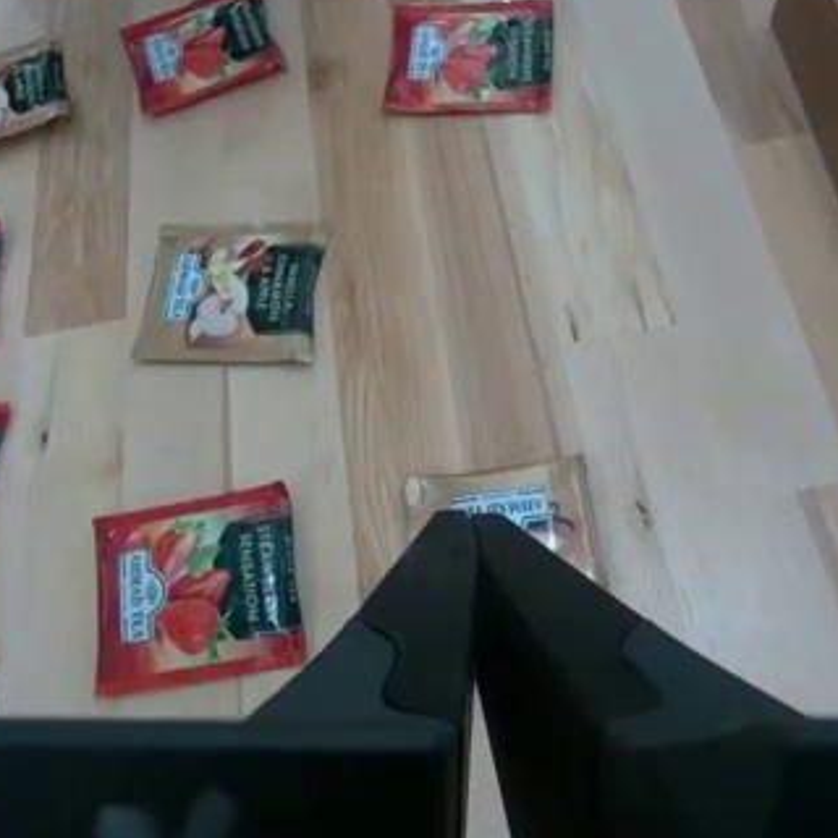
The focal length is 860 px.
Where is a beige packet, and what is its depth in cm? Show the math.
Pixel: (231, 297)
Edge pixels: (150, 293), (315, 293)
Size in the image = 315 - 150 = 165 px
Actual size ≈ 7.1 cm
Distance = focal length × actual size / size in the image = 860 × 7.1 / 165 = 37.0 cm
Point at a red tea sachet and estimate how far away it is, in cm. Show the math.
Pixel: (202, 614)
Edge pixels: (101, 603), (295, 575)
Size in the image = √((295 - 101)² + (603 - 575)²) = 196 px
Actual size ≈ 7.1 cm
Distance = focal length × actual size / size in the image = 860 × 7.1 / 196 = 31.2 cm
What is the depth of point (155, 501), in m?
0.323
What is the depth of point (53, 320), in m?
0.365
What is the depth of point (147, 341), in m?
0.351
